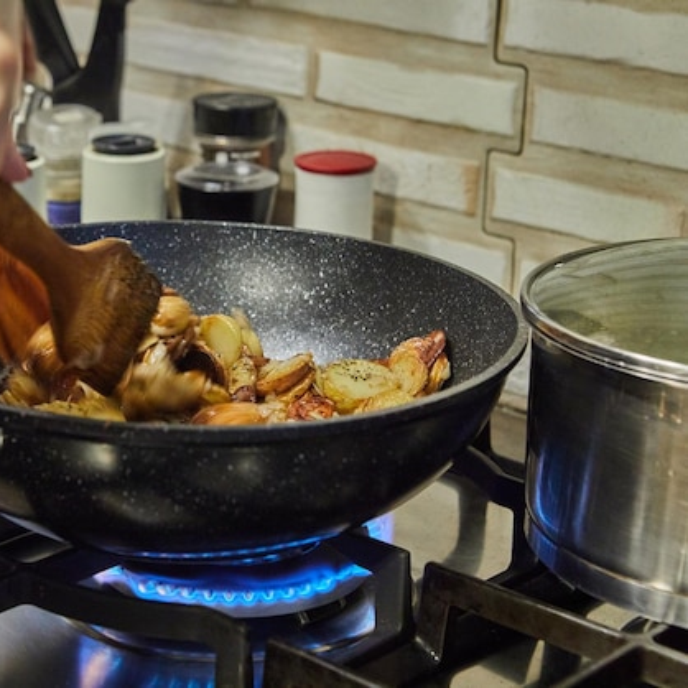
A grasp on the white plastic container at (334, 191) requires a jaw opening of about 0.05 m.
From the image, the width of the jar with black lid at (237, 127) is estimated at 0.05 m.
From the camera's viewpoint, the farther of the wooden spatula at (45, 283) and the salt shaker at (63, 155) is the salt shaker.
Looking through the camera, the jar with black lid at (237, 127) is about 1.35 m away.
